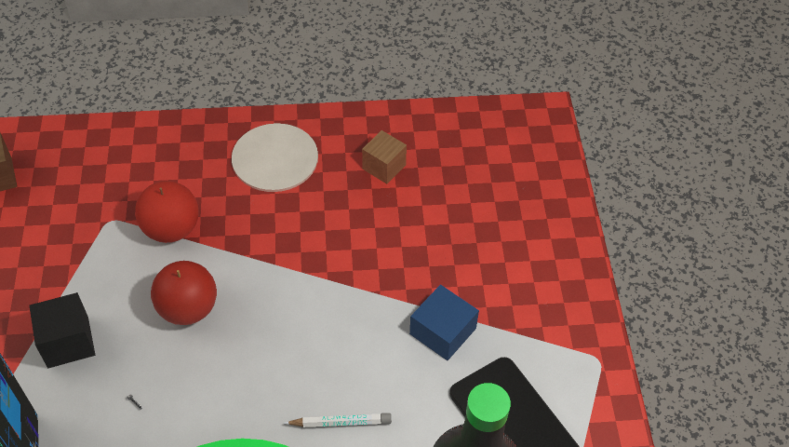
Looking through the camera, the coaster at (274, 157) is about 124 centimetres away.
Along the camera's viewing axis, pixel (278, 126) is 127 centimetres out.
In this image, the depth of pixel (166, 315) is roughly 107 centimetres.
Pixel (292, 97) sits 256 centimetres from the camera.
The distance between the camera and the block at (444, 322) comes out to 107 centimetres.
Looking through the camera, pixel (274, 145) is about 125 centimetres away.
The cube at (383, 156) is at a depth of 120 centimetres.
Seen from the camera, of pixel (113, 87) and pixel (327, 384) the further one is pixel (113, 87).
